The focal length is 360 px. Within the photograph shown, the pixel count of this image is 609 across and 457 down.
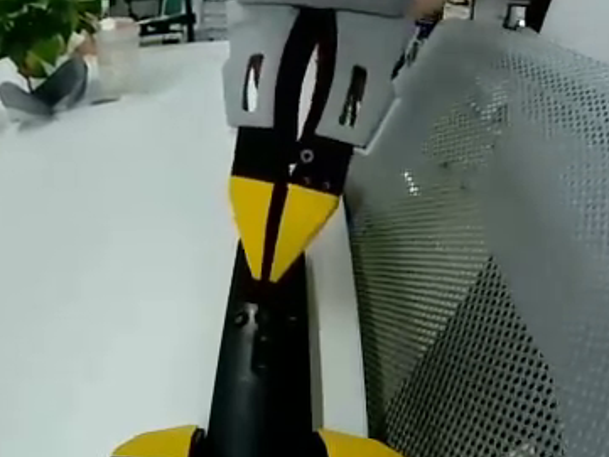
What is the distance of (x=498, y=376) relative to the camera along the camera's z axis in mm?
117

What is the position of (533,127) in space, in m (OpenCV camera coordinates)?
(0.114, -0.051, 0.144)

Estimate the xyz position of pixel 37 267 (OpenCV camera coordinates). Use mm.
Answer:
(-171, 22, 183)

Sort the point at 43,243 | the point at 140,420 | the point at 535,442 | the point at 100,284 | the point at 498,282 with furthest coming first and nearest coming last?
the point at 43,243
the point at 100,284
the point at 498,282
the point at 140,420
the point at 535,442

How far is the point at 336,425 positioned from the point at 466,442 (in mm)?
55

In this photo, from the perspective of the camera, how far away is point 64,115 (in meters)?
0.466

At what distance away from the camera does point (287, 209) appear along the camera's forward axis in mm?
150

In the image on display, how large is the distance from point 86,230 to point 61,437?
155mm

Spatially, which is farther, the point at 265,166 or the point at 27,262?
the point at 27,262

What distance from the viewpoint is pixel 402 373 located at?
156 millimetres

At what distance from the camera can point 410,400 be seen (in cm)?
14.4

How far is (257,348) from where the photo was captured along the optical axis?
138 mm

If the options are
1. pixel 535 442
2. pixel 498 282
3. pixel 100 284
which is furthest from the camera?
pixel 100 284

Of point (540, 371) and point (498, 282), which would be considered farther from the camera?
point (498, 282)

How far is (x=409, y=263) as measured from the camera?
19.1 centimetres

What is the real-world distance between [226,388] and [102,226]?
0.162 meters

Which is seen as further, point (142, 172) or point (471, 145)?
point (142, 172)

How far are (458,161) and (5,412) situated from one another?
0.268 metres

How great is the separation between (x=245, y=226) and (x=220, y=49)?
112.8 cm

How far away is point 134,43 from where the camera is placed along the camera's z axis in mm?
507

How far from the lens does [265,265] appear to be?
0.161 m

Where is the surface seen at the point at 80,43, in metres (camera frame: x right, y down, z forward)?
(-0.399, -0.357, 0.498)

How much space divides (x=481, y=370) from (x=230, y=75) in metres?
0.165
